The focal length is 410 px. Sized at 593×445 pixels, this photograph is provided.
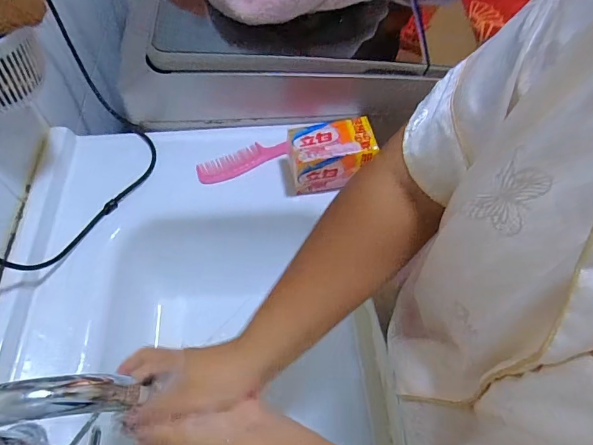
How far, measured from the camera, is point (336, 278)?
1.095 ft

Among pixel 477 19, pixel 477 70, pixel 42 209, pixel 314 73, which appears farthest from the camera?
pixel 477 19

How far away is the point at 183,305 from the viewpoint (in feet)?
1.993

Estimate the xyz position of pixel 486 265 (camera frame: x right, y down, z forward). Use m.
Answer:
(0.116, 0.026, 0.256)

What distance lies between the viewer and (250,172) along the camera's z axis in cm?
61.7

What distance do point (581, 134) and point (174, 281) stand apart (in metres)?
0.521

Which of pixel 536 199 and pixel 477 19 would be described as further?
pixel 477 19

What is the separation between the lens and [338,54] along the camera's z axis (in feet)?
2.359

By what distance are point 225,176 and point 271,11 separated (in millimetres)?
237

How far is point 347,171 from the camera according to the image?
569 mm

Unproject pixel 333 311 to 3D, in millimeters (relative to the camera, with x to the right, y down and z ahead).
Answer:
(30, 73, 338)

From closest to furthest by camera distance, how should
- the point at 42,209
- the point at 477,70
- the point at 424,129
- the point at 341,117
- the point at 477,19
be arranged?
the point at 477,70 → the point at 424,129 → the point at 42,209 → the point at 341,117 → the point at 477,19

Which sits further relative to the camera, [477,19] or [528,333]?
[477,19]

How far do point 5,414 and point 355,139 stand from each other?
1.536 ft

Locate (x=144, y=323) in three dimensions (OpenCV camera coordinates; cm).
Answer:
(-21.9, 14.6, 57.7)

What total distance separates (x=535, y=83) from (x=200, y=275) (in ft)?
1.620

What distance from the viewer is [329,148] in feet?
1.799

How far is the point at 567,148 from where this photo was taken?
0.210 m

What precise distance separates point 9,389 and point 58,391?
0.026 metres

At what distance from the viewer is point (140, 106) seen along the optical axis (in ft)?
2.026

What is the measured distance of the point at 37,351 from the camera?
1.611 ft

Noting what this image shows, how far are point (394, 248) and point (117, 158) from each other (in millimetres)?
467

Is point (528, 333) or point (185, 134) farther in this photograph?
point (185, 134)
